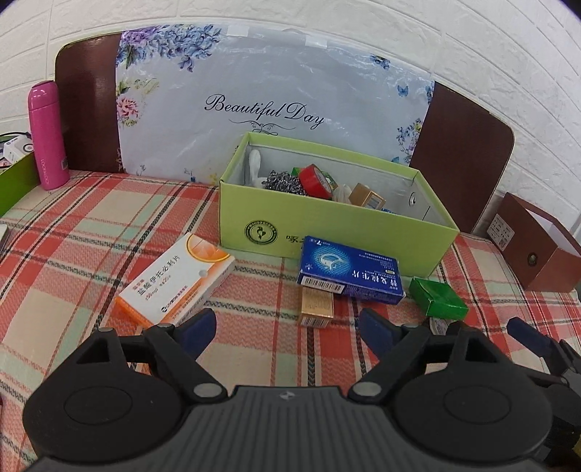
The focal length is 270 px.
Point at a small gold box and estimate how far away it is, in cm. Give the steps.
Position in the image: (315, 302)
Edge pixels: (314, 327), (318, 290)
Size in pixels = √((318 − 314)² + (327 − 290)²) = 37 px
Physical size ≈ 3.6 cm
Depth = focal length × physical size ÷ size in pixels = 270 × 3.6 ÷ 37 = 26.3 cm
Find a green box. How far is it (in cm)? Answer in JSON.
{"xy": [259, 220], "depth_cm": 27.9}
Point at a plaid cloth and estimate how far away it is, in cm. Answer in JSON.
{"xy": [81, 240], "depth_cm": 26.8}
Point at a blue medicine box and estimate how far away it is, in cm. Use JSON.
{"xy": [333, 268], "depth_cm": 25.8}
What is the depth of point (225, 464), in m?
0.036
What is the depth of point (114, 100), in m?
0.320
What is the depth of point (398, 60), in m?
0.304
